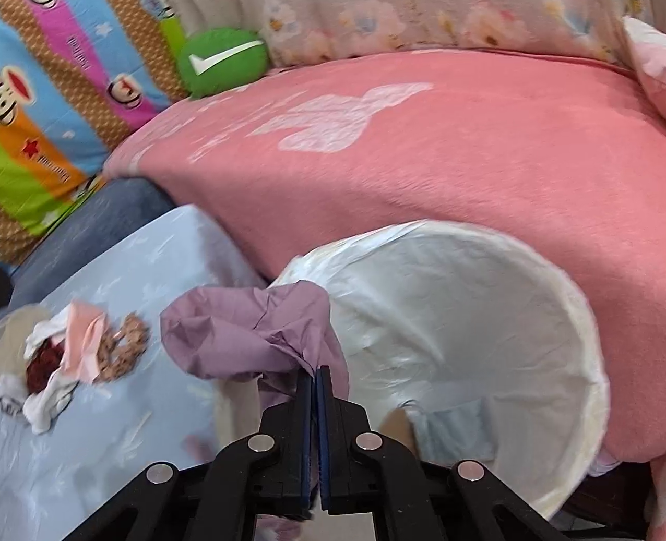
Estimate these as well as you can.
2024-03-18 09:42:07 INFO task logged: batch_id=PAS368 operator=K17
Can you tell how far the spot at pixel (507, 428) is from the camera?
26.4 cm

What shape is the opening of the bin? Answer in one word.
Round

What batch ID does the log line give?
The batch ID is PAS368

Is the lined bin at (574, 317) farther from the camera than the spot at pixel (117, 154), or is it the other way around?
the spot at pixel (117, 154)

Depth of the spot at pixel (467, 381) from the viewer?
33.7 cm

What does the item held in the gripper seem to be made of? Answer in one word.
Fabric

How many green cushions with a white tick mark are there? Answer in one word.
One

